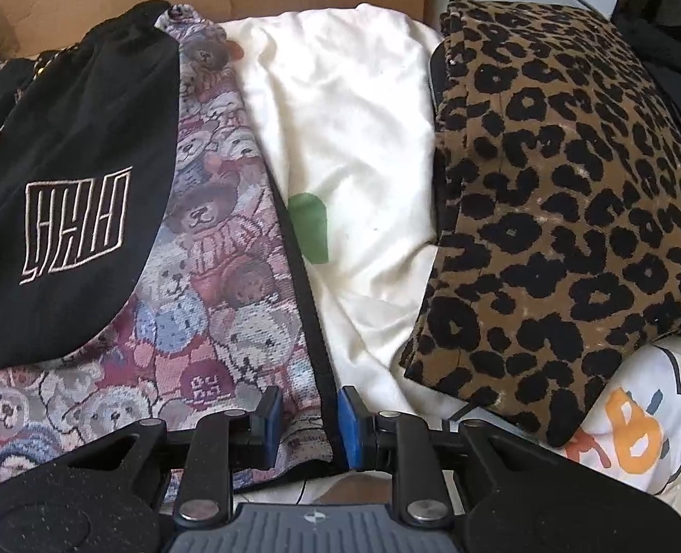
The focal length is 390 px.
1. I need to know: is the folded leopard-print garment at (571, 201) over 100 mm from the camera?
yes
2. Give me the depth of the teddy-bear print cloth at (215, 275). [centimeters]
18.1
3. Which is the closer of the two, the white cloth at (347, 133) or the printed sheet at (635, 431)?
printed sheet
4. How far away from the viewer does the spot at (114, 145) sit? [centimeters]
24.7
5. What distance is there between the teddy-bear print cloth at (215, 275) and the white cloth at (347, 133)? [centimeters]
14.4
